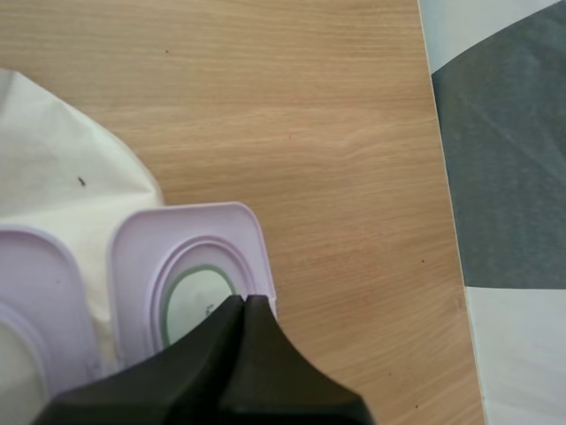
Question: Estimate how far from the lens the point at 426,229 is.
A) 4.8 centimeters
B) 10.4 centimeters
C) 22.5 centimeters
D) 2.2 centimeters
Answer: C) 22.5 centimeters

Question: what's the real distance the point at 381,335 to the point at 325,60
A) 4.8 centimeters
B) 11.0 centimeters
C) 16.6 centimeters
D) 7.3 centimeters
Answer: C) 16.6 centimeters

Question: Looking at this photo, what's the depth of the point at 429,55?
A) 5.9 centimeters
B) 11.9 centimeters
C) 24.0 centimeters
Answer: C) 24.0 centimeters

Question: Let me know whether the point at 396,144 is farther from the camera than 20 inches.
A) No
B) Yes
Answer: A) No

